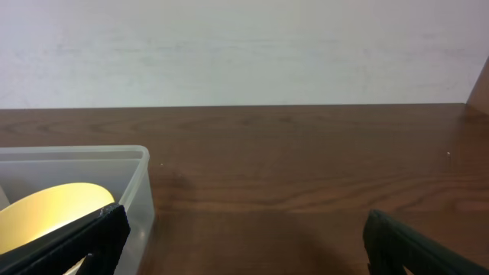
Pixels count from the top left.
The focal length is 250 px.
**right of the claw: the container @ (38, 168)? Yes or no?**
no

**i need the depth for the container**
about 28cm

